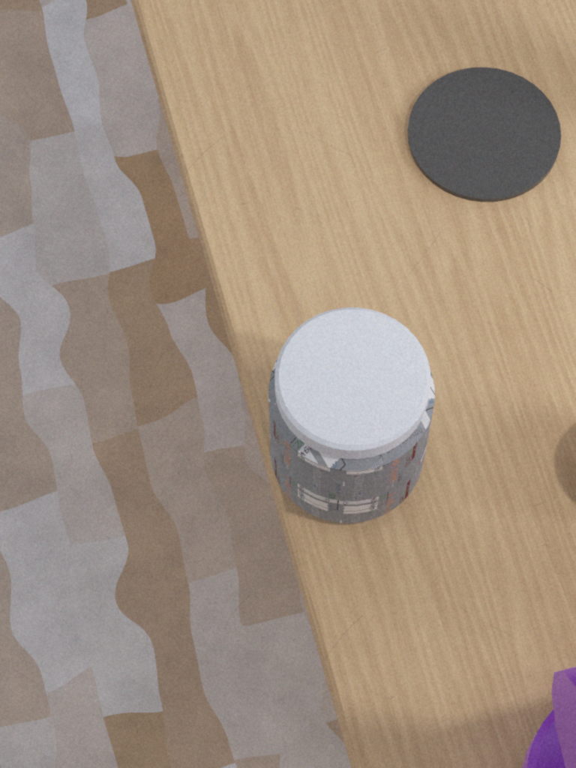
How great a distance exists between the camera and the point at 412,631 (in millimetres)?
886

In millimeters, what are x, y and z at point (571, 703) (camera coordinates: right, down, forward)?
(116, 131, 718)

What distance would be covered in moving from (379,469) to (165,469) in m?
0.811

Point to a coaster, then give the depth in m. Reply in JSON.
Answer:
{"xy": [484, 134], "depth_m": 0.997}

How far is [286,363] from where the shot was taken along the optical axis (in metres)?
0.833

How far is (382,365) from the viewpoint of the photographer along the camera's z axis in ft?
2.730

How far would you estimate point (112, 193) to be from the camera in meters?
1.749

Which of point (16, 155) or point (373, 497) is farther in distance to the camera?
point (16, 155)

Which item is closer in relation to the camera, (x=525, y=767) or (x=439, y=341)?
(x=525, y=767)

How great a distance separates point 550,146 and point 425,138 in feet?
0.233

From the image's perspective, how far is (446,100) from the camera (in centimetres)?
100.6

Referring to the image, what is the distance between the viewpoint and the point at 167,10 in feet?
3.400

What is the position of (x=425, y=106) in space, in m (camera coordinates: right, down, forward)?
(0.079, -0.159, 1.005)

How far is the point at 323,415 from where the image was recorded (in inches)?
32.37

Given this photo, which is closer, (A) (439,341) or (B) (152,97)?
(A) (439,341)

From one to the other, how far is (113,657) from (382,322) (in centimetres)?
79.6

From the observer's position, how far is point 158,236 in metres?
1.730

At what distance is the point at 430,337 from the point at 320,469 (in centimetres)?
14.4
